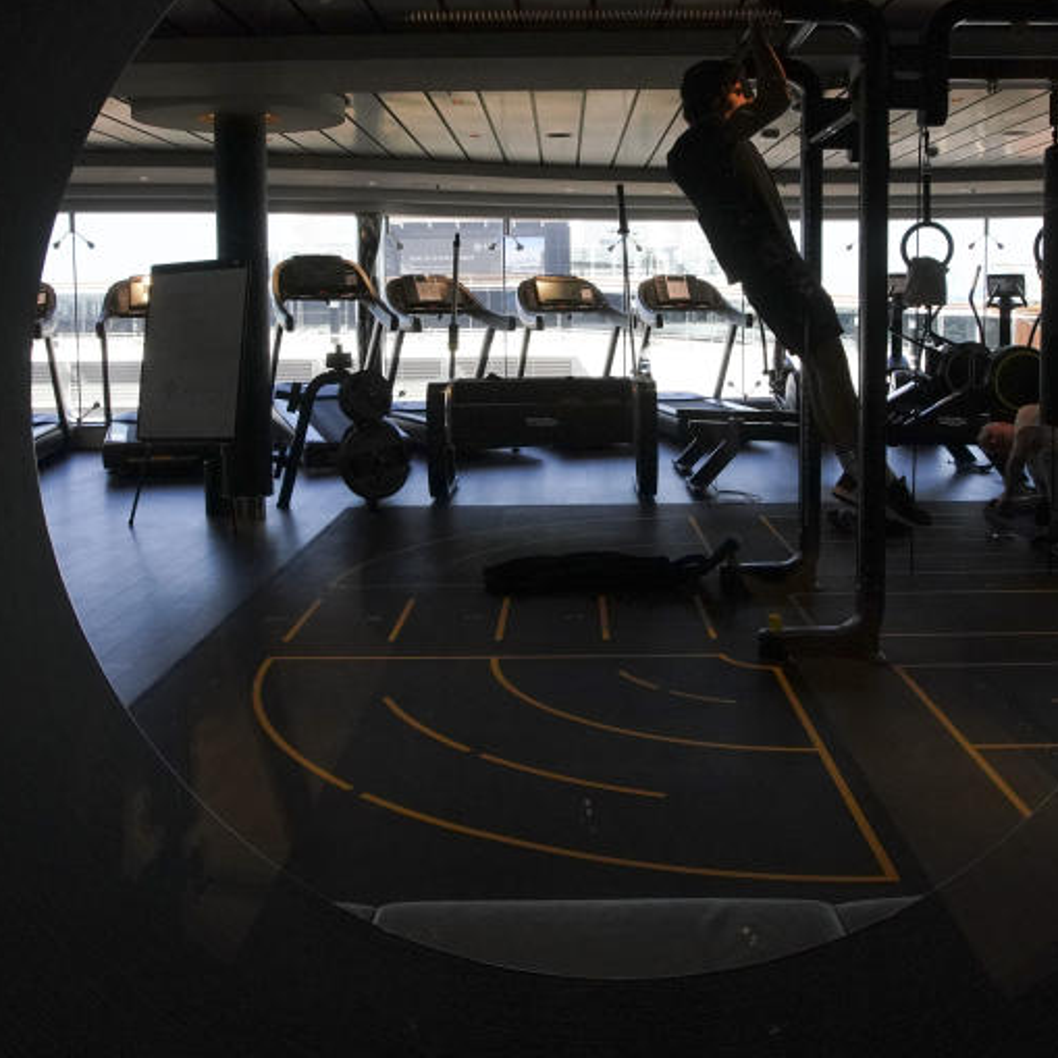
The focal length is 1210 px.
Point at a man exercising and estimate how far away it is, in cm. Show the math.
Pixel: (770, 246)
Edge pixels: (699, 63), (898, 520)
Span in pixels = sqrt((898 - 699)^2 + (520 - 63)^2) = 498 px
Actual span: about 195.4 cm
Depth = focal length * actual span / span in pixels = 1210 * 195.4 / 498 = 474.8 cm
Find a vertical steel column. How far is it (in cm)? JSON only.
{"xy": [869, 329], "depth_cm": 431.3}
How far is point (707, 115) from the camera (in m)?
4.725
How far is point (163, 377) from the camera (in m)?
6.840
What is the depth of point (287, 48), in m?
7.083
